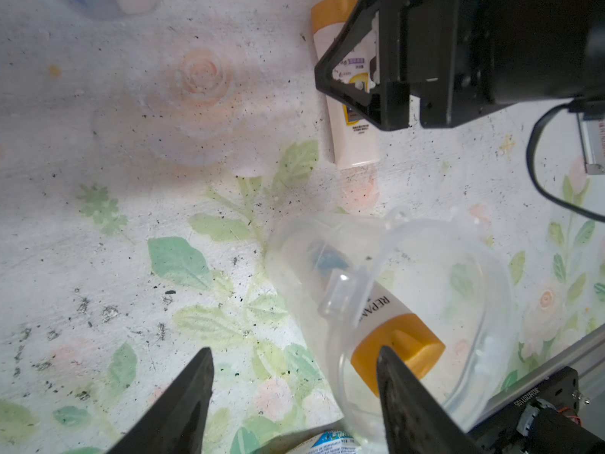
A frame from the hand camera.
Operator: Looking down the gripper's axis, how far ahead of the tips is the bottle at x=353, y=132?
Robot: 14.9 cm
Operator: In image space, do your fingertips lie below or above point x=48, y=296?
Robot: below
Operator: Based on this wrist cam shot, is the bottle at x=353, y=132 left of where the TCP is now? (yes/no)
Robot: no
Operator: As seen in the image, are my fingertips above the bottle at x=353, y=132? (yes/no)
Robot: no
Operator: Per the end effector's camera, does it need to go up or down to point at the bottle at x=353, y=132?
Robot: up
